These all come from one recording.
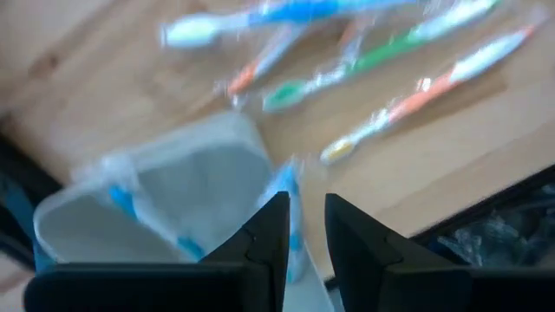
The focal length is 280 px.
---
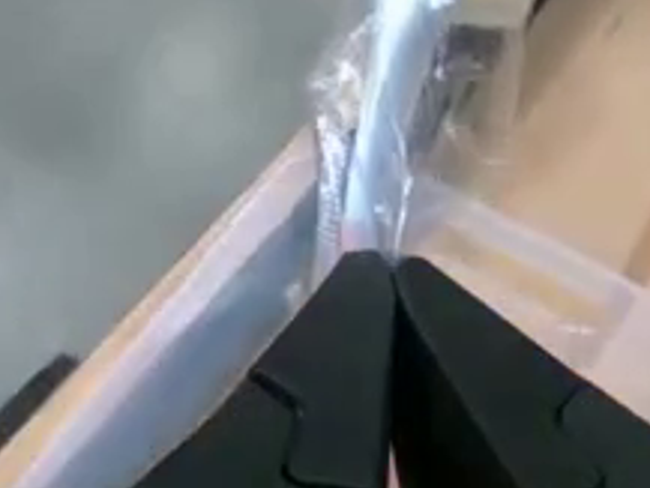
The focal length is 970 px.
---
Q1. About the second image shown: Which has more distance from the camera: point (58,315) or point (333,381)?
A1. point (58,315)

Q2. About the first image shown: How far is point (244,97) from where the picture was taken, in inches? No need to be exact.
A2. 9 in

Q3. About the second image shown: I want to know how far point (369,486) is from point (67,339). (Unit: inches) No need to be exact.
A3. 50 in

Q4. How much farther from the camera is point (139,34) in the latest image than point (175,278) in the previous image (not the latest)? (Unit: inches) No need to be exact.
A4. 60 in

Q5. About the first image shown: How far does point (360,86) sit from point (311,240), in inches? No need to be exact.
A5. 7 in

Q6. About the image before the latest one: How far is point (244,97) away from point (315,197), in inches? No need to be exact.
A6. 5 in

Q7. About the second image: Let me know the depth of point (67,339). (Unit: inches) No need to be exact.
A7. 51 in

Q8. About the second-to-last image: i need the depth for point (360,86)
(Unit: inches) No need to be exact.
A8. 9 in

